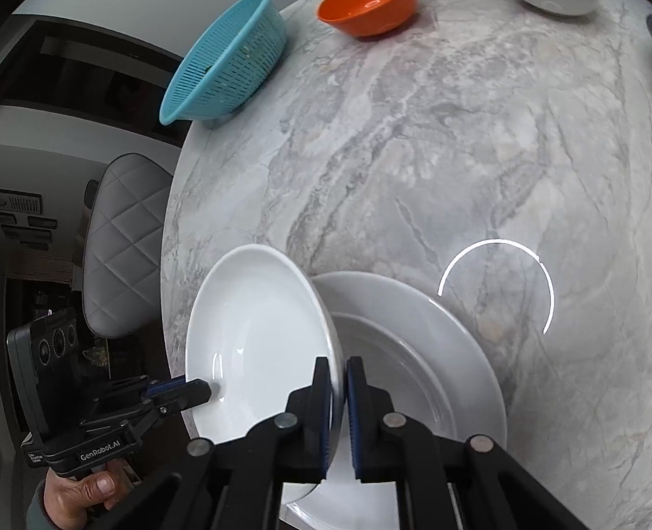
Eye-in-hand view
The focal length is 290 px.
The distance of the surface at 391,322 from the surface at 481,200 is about 9.6 cm.
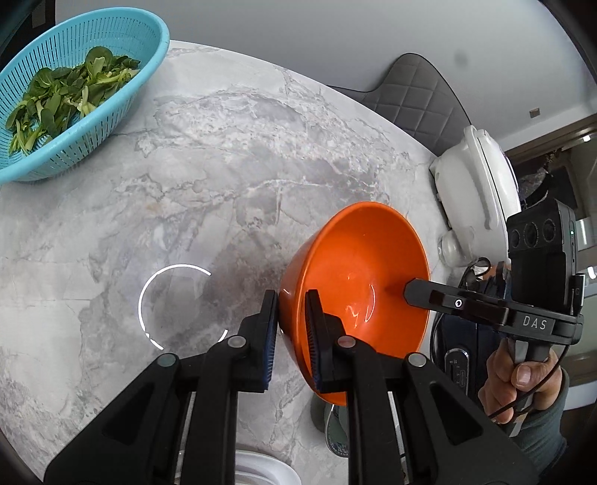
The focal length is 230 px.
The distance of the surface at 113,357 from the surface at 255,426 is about 16.1 cm.
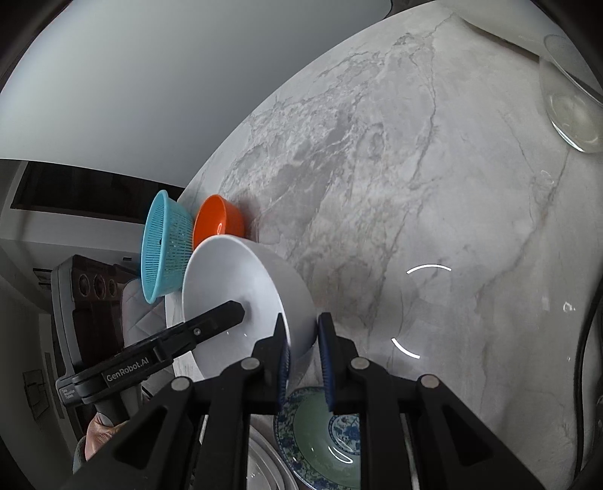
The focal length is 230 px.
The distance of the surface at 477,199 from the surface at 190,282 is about 22.5 cm.
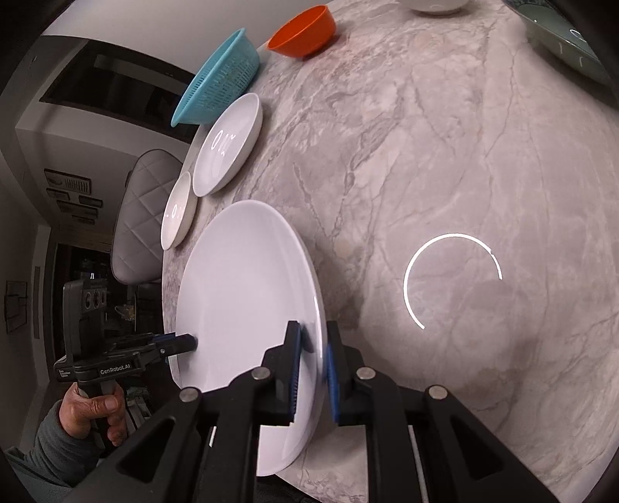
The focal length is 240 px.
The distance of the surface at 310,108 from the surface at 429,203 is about 17.3 cm.
